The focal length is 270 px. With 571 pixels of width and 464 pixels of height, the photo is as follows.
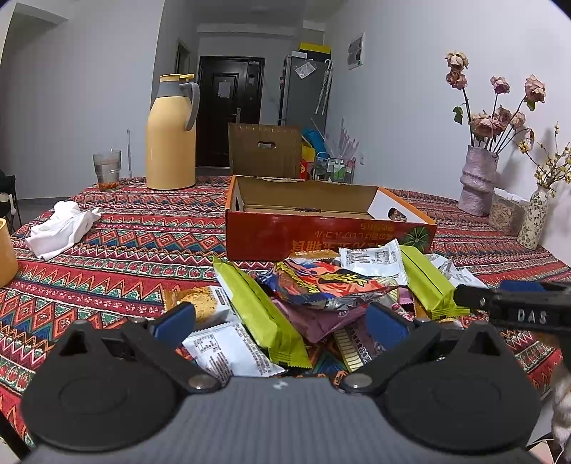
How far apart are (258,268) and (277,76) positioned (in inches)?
190.69

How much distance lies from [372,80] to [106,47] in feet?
8.983

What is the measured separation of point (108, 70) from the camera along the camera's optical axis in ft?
6.493

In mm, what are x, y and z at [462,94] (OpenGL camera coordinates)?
(829, 660, -878)

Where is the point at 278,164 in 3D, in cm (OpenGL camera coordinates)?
(-1.4, 37.5, -131.4)

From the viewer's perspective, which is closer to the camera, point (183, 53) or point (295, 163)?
point (295, 163)

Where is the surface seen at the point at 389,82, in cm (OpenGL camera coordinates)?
(74.9, 108.4, -151.2)

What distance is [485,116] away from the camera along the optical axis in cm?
54.1

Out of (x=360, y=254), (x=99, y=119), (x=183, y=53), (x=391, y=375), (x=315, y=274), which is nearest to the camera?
(x=391, y=375)

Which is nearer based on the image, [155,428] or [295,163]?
[155,428]

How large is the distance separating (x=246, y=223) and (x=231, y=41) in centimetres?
491.8

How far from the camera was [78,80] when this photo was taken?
1.932 m

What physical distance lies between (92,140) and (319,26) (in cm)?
332.9

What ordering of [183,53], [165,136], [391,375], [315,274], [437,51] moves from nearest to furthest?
[391,375]
[315,274]
[165,136]
[437,51]
[183,53]

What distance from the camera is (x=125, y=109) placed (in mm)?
2222

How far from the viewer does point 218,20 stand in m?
3.244

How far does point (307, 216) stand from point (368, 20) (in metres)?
2.400

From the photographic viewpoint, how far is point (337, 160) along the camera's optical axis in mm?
2106

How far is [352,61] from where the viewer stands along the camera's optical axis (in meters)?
2.058

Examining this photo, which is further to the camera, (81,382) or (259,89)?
(259,89)

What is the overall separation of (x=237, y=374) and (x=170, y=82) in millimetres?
670

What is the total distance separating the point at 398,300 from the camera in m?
0.248

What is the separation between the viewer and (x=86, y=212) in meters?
0.362
